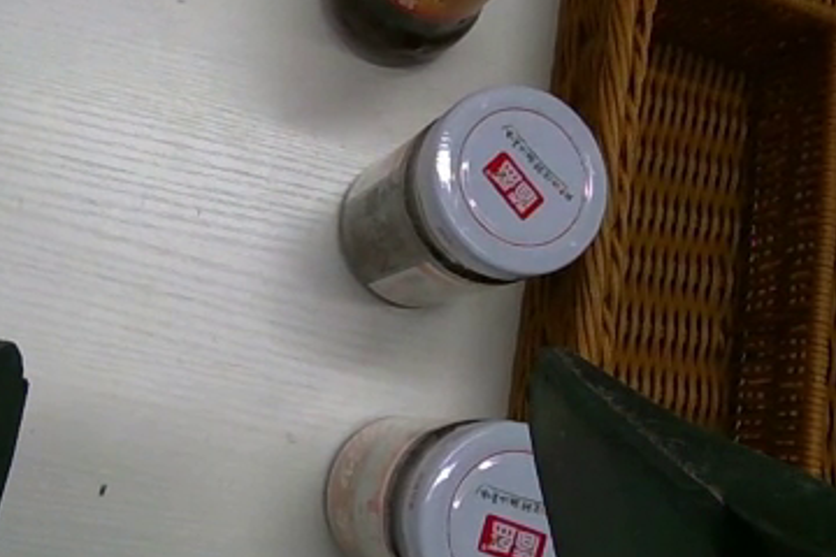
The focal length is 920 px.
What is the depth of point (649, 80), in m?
0.404
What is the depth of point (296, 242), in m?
0.359
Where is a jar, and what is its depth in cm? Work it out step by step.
Pixel: (493, 198)
Opposite edges: (446, 113), (495, 287)
Size in the image = √((495 − 446)² + (287 − 113)²) = 181 px
Real size ≈ 5.7 cm
Depth = focal length × real size / size in the image = 920 × 5.7 / 181 = 29.0 cm
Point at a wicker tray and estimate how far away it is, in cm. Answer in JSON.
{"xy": [823, 268], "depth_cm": 35.2}
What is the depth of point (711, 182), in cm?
40.7
